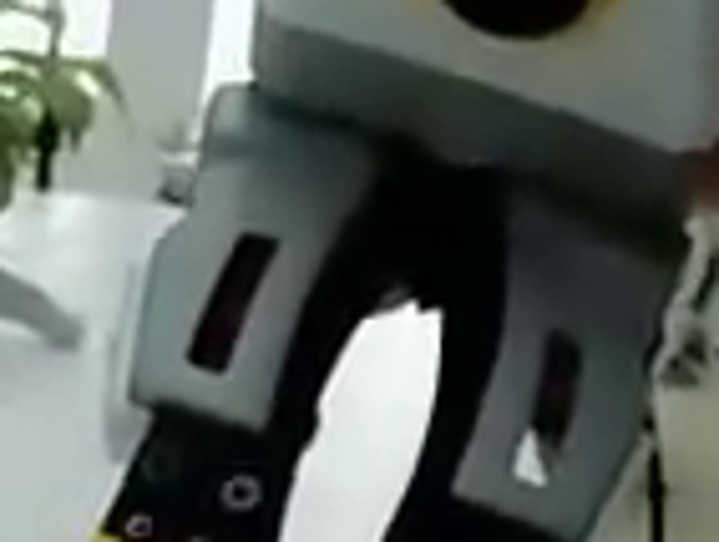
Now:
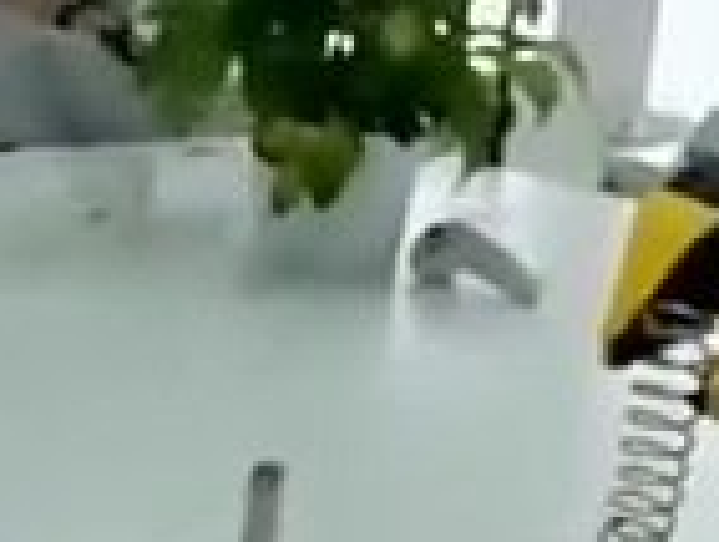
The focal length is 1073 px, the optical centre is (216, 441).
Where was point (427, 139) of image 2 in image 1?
out of view
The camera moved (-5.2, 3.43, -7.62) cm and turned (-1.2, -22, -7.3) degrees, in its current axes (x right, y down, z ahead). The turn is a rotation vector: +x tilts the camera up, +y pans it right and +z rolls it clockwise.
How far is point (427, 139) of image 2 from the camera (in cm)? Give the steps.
Same point in image 1: out of view, so can't triangulate
Depth by eye ≈ 88.1 cm
